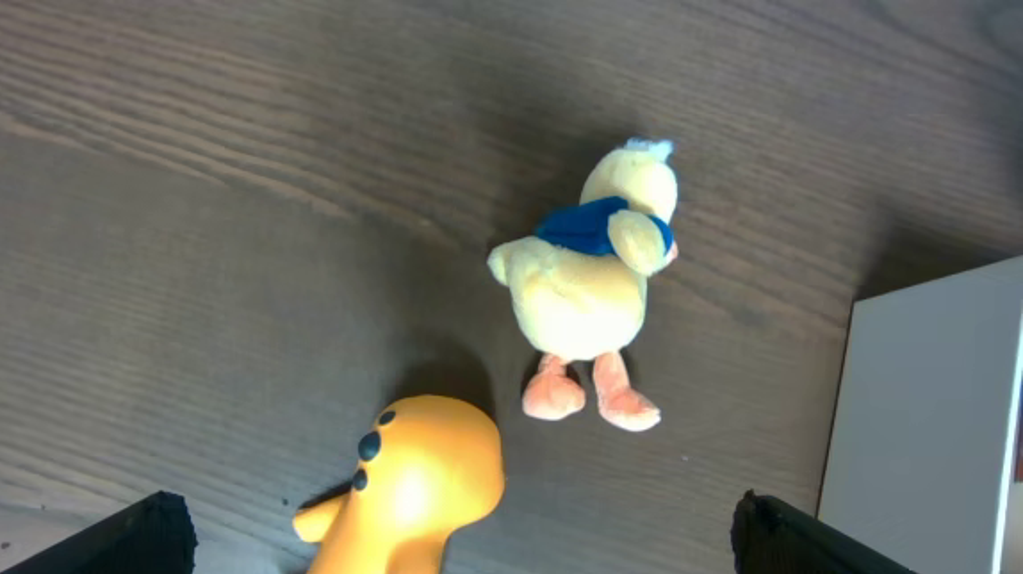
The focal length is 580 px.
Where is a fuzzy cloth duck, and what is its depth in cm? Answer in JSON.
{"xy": [572, 270], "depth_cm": 26.3}
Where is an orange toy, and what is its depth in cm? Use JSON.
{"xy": [426, 489], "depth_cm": 24.3}
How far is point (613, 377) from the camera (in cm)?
28.0
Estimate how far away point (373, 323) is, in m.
0.317
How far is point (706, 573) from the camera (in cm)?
30.7
